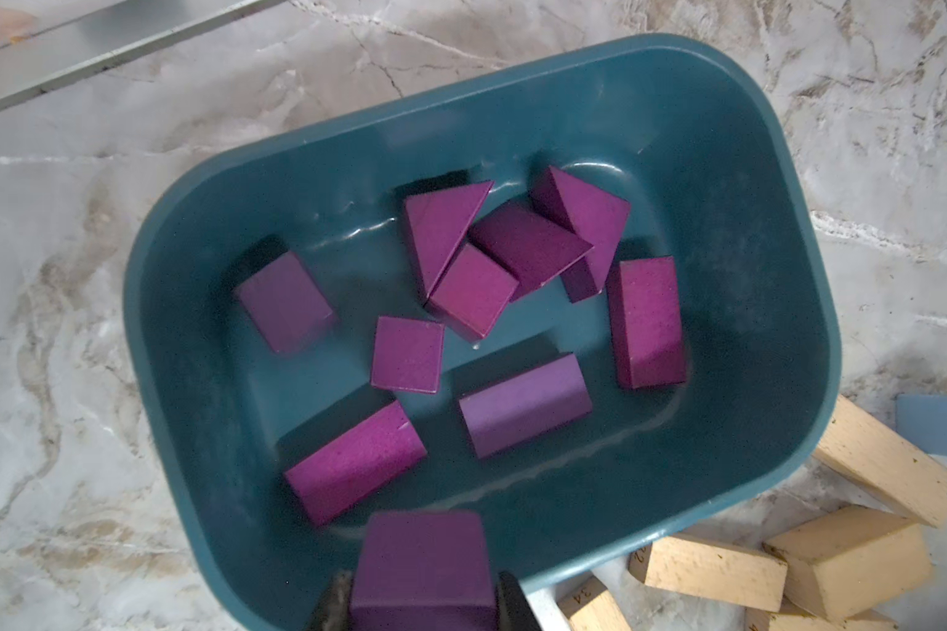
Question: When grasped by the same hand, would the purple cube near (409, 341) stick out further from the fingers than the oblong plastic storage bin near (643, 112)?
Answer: no

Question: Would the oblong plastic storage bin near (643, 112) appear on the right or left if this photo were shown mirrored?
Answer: left

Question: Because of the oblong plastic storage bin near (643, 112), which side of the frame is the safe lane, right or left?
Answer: left

